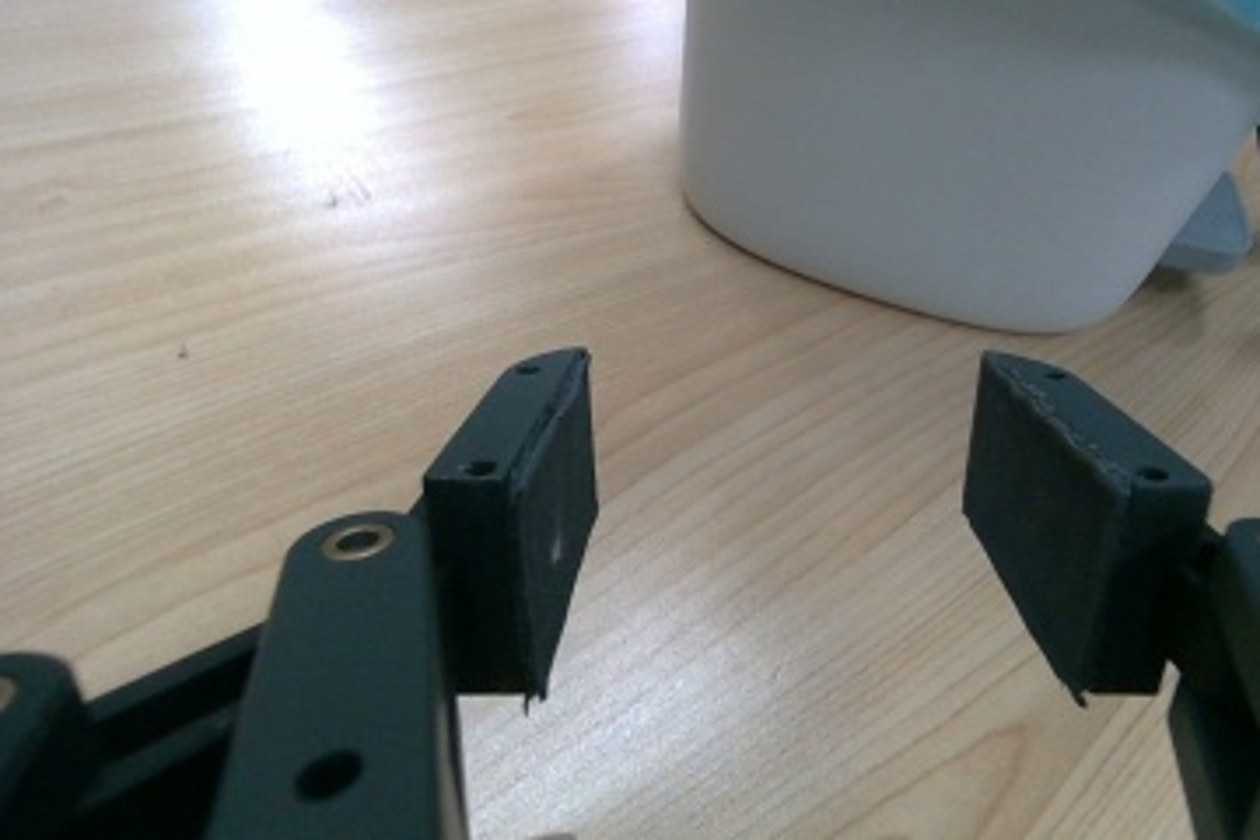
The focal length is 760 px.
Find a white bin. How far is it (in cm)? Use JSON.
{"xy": [971, 159], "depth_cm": 21.7}
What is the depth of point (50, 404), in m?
0.193
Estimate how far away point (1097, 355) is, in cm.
26.0
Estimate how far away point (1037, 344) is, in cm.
26.0
